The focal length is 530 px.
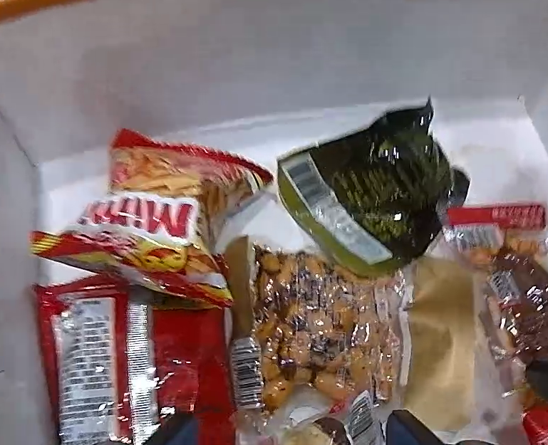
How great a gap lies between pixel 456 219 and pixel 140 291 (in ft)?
0.501

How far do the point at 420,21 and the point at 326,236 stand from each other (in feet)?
0.364

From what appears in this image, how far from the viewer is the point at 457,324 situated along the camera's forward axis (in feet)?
0.689

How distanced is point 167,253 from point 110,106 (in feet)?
0.295

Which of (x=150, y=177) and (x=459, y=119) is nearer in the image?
(x=150, y=177)

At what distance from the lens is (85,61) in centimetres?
20.9

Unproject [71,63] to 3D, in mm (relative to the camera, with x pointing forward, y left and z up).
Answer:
(207, 85, 69)

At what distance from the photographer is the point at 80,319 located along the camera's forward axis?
0.211 m

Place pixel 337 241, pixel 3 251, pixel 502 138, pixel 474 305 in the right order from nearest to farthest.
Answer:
pixel 3 251
pixel 474 305
pixel 337 241
pixel 502 138

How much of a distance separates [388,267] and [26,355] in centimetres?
16.1

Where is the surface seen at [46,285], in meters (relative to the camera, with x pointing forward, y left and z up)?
(0.235, 0.108, -0.027)

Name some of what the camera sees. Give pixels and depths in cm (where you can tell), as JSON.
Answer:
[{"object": "clear peanut pack", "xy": [318, 319]}, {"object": "tan pack", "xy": [440, 347], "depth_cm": 20.7}, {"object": "red packet", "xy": [119, 361], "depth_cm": 20.1}, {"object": "red-yellow chip bag", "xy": [146, 226], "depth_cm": 19.2}, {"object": "dark green pack", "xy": [375, 191], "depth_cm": 24.6}]

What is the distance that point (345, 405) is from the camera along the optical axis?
0.198 metres

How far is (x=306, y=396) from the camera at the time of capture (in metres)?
0.211

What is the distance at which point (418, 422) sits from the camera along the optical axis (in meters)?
0.123

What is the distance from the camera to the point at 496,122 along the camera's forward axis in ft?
0.959

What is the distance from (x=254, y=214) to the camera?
0.259 metres

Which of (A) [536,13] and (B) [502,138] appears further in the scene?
(B) [502,138]
